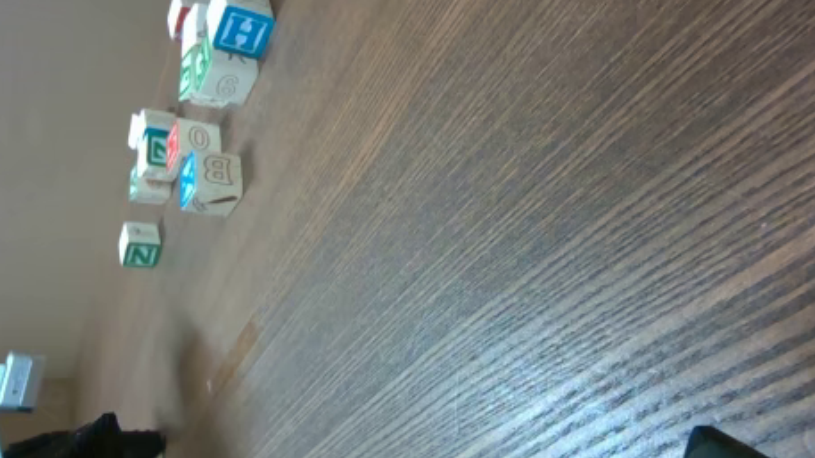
Should an alarm that triggers when the blue-faced cube at pixel column 239, row 13 is right of the gripper in the camera view stay silent? -> yes
To push the horse cube at pixel column 207, row 182 off the farther of the photo's left and right edges, which side of it do I poke, left or right? -> left
To make the centring error on the horse cube at pixel column 207, row 182 worse, should the camera be rotated left or right? -> right
